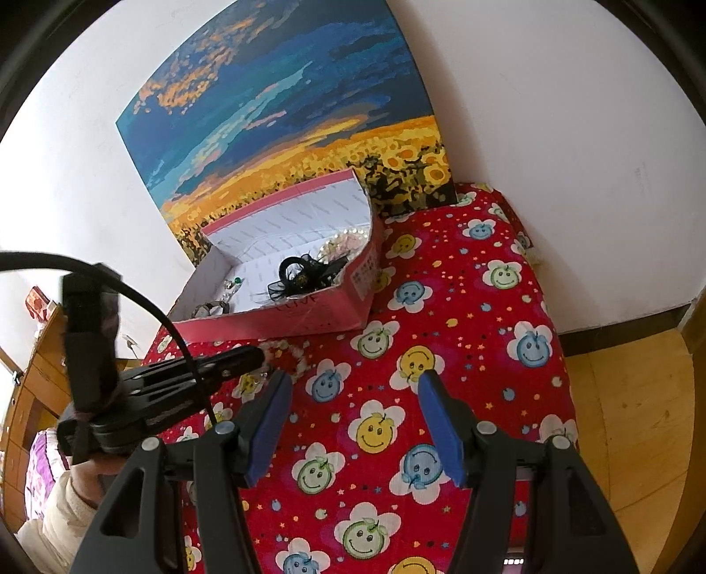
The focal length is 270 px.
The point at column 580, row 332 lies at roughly 49.6 cm from the camera.
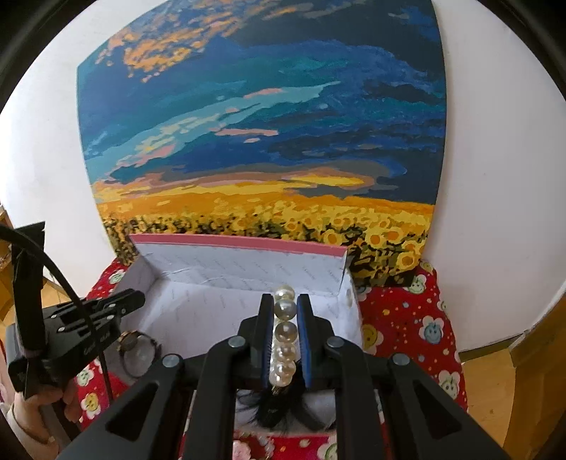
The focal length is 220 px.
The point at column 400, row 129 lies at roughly 16.2 cm from the camera.
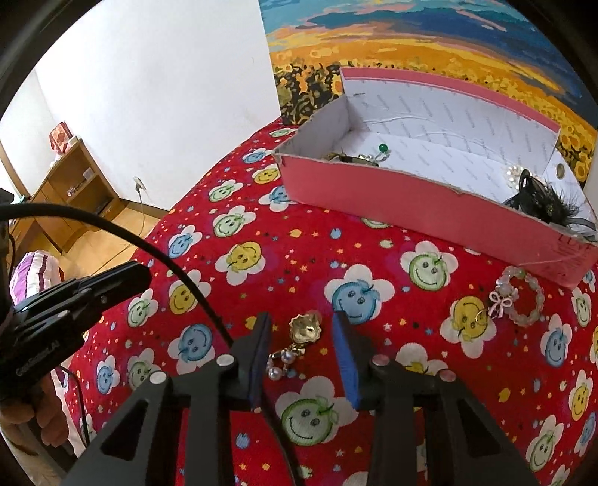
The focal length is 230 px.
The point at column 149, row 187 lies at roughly 98.1 cm from the camera.
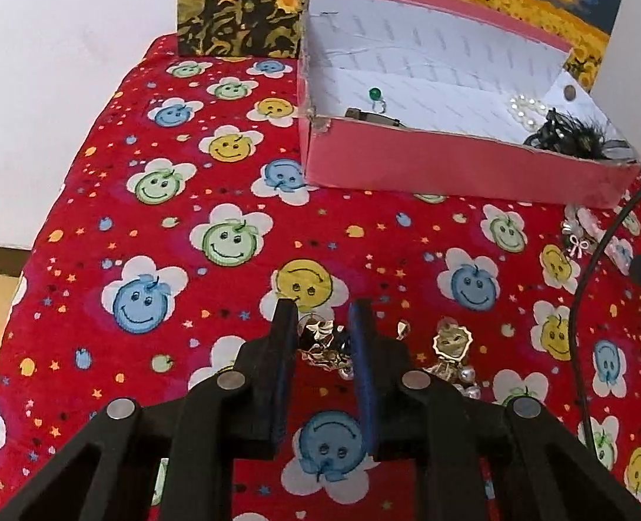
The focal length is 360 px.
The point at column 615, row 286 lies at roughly 19.6 cm from the camera.
